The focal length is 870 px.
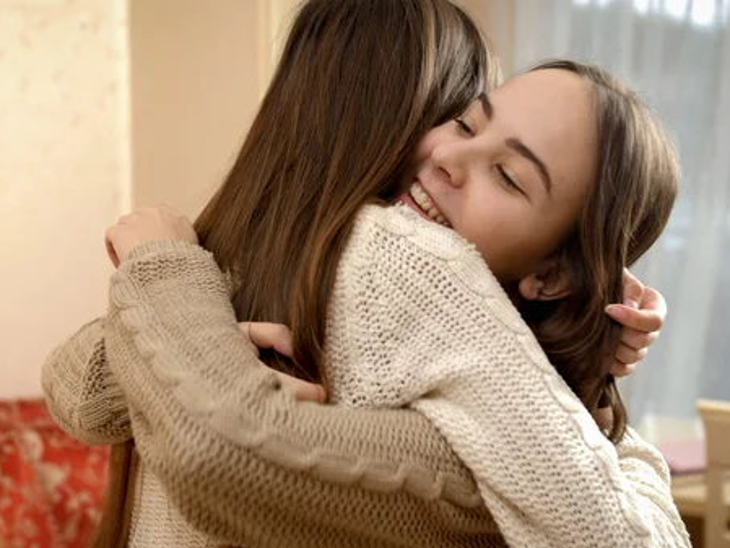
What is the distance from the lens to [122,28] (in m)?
2.62

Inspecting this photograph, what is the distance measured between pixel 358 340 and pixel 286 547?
0.64 feet

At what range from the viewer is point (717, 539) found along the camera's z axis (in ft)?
7.24

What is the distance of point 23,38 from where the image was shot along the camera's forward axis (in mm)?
2399

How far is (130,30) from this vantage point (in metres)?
2.61

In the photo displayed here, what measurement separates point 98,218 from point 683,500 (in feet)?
6.16

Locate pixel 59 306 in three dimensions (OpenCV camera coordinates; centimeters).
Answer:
(-93, 10, 260)

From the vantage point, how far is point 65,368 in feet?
3.05

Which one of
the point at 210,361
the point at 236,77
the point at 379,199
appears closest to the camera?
the point at 210,361

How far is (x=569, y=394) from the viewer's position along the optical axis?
2.57 ft

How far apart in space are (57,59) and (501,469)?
216 centimetres

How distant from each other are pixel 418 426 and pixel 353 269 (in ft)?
0.51

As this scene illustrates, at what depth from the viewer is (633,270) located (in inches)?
118

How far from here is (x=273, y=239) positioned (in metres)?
0.90

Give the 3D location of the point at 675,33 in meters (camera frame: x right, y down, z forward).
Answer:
(0.98, -0.76, 2.79)

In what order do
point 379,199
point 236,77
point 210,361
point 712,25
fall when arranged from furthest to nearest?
point 712,25 > point 236,77 > point 379,199 > point 210,361

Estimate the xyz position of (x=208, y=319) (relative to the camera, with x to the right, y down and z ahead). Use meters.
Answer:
(-0.14, 0.04, 0.75)

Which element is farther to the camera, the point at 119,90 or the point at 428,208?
the point at 119,90

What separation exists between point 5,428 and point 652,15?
2.30m

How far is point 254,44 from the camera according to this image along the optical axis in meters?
2.27

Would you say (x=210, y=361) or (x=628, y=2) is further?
(x=628, y=2)

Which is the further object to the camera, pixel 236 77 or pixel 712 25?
pixel 712 25

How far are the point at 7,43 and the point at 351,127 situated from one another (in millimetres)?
1815
